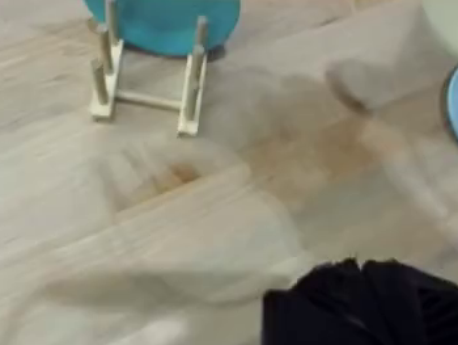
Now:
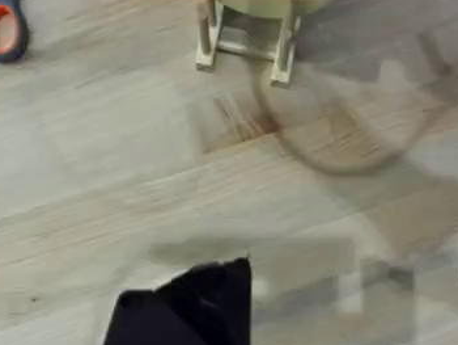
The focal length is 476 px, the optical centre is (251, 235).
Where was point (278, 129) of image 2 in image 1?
[197, 177]
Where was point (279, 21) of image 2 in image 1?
[183, 68]
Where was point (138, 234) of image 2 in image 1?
[48, 311]
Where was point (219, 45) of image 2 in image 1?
[117, 94]
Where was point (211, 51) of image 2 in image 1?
[109, 101]
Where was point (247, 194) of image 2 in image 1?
[172, 251]
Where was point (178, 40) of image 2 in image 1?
[70, 90]
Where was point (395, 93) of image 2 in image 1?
[312, 132]
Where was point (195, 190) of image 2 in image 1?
[112, 253]
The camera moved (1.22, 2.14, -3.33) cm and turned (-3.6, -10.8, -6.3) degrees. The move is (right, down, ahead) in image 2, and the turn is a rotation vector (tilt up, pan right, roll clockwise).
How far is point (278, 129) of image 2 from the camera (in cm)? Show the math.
Same point in image 1: (197, 177)
Lens distortion: small
With the camera's turn undone = (197, 177) rotated by (3.6, 10.8, 6.3) degrees = (295, 146)
Shift in x = 295 - 278 = 17 px
Pixels from centre = 295 - 251 = 44 px
Depth = (focal length · move right - pixels from centre · move ahead) / shift = (476 · 1.22 - 44 · (-3.33)) / 17 = (580.72 - (-146.52)) / 17 = 727.24 / 17 = 42.8 cm
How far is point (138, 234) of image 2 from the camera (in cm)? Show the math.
Same point in image 1: (48, 311)
Lens distortion: small
With the camera's turn undone = (48, 311) rotated by (3.6, 10.8, 6.3) degrees = (143, 261)
Shift in y = 261 - 234 = 27 px
Pixels from centre = 261 - 235 = 26 px
Depth = (focal length · move down - pixels from centre · move ahead) / shift = (476 · 2.14 - 26 · (-3.33)) / 27 = (1018.64 - (-86.58)) / 27 = 1105.22 / 27 = 40.9 cm
